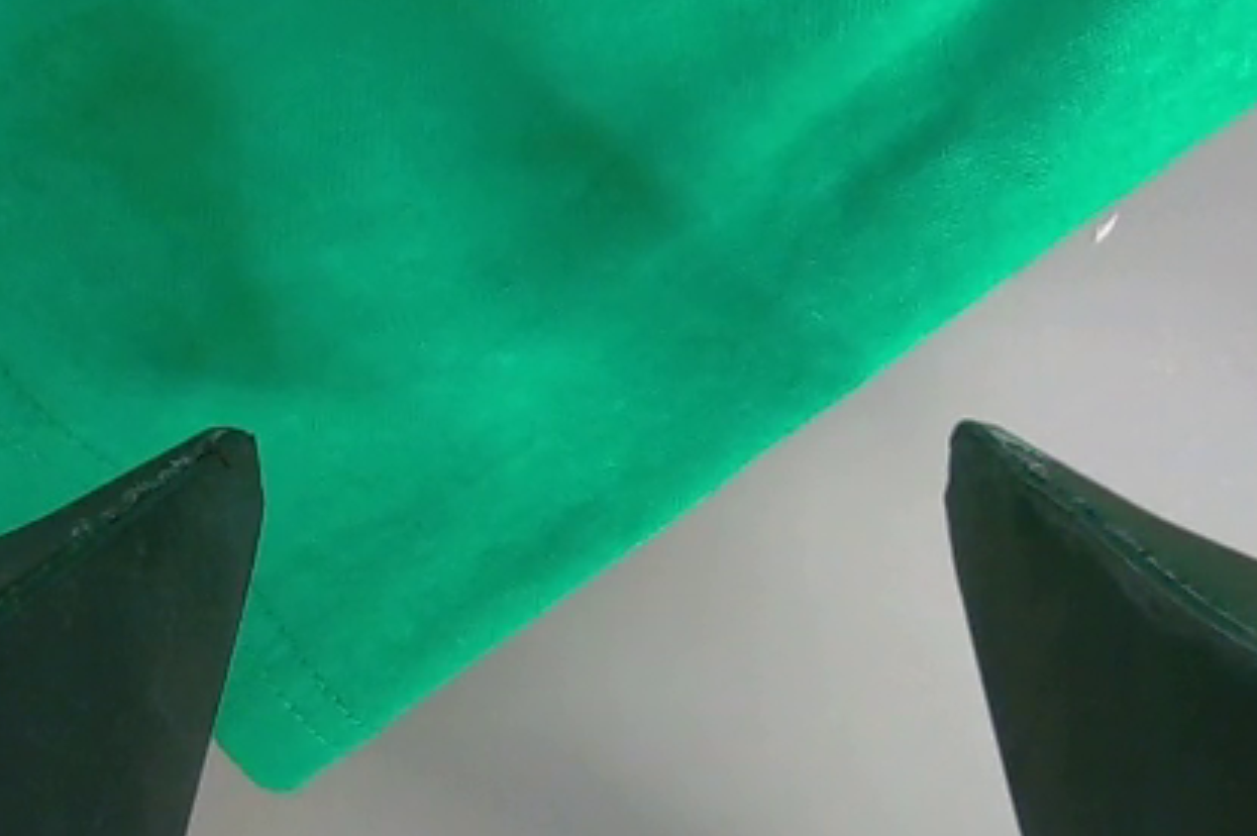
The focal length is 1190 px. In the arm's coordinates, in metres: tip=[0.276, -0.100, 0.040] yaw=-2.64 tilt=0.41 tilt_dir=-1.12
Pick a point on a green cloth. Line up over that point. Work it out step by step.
Green cloth: pixel (464, 37)
Going straight down, the gripper lands at: (596, 368)
Offset right in the picture ≈ -0.016 m
Offset up in the picture ≈ 0.049 m
Picture right, in the arm's axes = (cos(yaw), sin(yaw)) = (cos(-2.64), sin(-2.64)) = (-0.877, -0.481)
Picture up, in the arm's axes = (-sin(yaw), cos(yaw)) = (0.481, -0.877)
Move = offset right × picture right + offset up × picture up = -0.016 × (-0.877, -0.481) + 0.049 × (0.481, -0.877) = (0.038, -0.035) m
Target = tip + move = (0.276, -0.100) + (0.038, -0.035) = (0.314, -0.135) m
Length of the move = √(0.038² + (-0.035)²) = 0.052 m
Lined up to begin with (within 0.02 m)? 0.052 ≥ 0.02, so no
